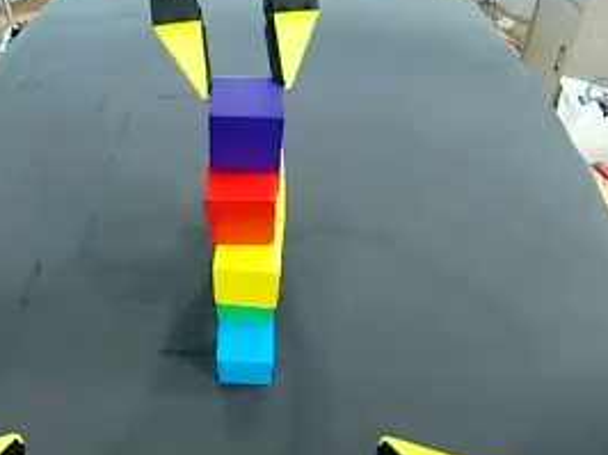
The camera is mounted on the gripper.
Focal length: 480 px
Which is closer: point (467, 421), point (469, 238)? Answer: point (467, 421)
Which is closer: point (366, 408), point (428, 94)? Answer: point (366, 408)
Which is closer: point (410, 106), point (593, 266)? Answer: point (593, 266)
From the viewpoint of this shot, is point (78, 211) under 270 mm away? Answer: No.
What's the as-the-crow-flies distance from point (366, 408) to point (467, 421)? (in millimeters) Number only. Answer: 65
Report the point-to-point distance between point (78, 211) and point (469, 238). (in millimeters) Number only. Answer: 302
